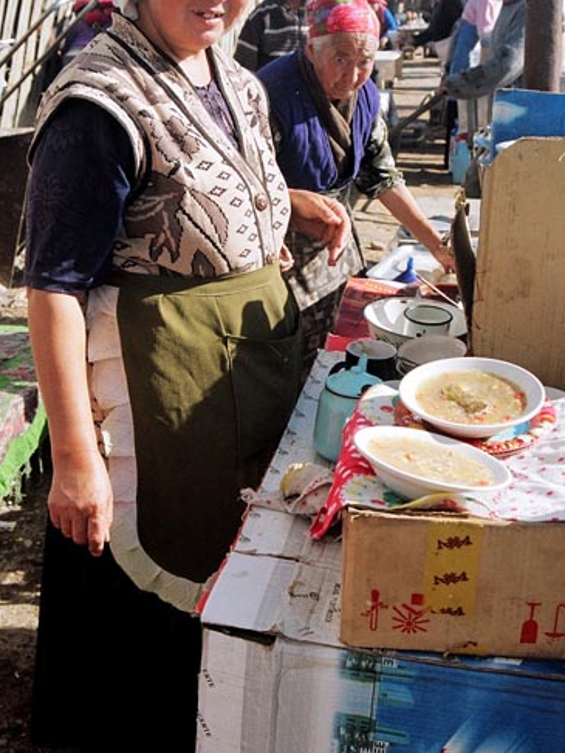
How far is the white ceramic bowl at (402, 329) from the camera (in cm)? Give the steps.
Endpoints: (367, 326), (463, 312)
Physical size ≈ 23.8 cm
Apparent size = √((463 − 367)² + (326 − 312)²) = 97 px
Focal length ≈ 970 px
Distance from the camera = focal length × physical size / apparent size = 970 × 23.8 / 97 = 238.0 cm
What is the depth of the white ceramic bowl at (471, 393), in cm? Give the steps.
Endpoints: (398, 398), (545, 398)
Physical size ≈ 25.5 cm
Apparent size = 545 − 398 = 147 px
Distance from the camera = focal length × physical size / apparent size = 970 × 25.5 / 147 = 168.3 cm
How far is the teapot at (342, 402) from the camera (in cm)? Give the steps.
Endpoints: (365, 355), (314, 450)
Physical size ≈ 21.0 cm
Apparent size = √((365 − 314)² + (450 − 355)²) = 108 px
Distance from the camera = focal length × physical size / apparent size = 970 × 21.0 / 108 = 188.6 cm
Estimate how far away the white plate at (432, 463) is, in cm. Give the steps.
Endpoints: (354, 439), (507, 485)
Physical size ≈ 23.5 cm
Apparent size = √((507 − 354)² + (485 − 439)²) = 160 px
Distance from the camera = focal length × physical size / apparent size = 970 × 23.5 / 160 = 142.5 cm
